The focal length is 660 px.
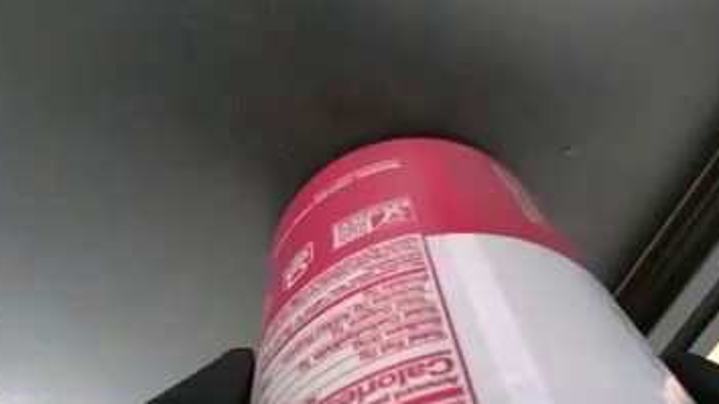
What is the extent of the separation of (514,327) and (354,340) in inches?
0.73

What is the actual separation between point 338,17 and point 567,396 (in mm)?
88

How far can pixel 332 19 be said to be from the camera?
0.425ft

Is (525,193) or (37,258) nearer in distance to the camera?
(525,193)

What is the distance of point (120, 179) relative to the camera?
13.9 cm

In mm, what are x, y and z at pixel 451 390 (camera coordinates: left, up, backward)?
(-9, -19, -64)

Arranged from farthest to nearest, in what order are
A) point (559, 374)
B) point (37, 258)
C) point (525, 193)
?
point (37, 258), point (525, 193), point (559, 374)

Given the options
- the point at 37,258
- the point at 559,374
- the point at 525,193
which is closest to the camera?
the point at 559,374

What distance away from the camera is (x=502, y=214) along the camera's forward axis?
102 millimetres

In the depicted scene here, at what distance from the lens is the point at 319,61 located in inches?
5.22

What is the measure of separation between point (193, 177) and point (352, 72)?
0.04 meters

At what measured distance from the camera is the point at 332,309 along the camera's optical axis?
84mm

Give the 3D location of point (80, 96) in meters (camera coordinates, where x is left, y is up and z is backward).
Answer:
(0.053, 0.020, -0.133)

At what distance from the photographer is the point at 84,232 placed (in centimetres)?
14.4

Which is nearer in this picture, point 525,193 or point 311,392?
point 311,392

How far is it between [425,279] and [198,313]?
0.275 ft

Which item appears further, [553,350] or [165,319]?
[165,319]

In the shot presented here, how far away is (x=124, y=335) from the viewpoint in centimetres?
15.4

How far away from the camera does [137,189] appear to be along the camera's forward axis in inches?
5.53

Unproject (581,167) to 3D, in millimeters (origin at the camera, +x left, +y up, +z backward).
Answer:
(-48, 7, -142)

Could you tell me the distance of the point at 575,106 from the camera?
5.39 inches

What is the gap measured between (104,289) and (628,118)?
11.9 centimetres

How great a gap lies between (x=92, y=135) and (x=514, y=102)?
84mm
